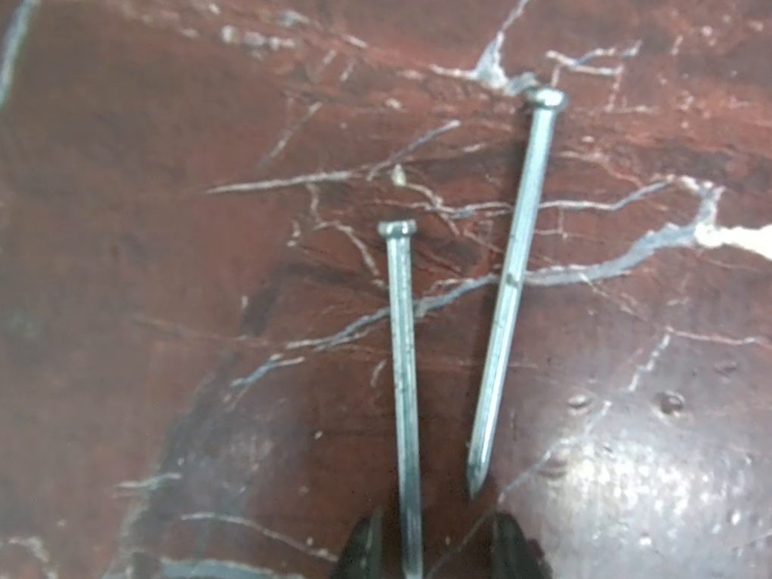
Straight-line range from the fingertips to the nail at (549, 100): 7.6 cm.
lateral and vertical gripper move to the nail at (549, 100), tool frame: Right: 1.8 cm, up: 7.1 cm.
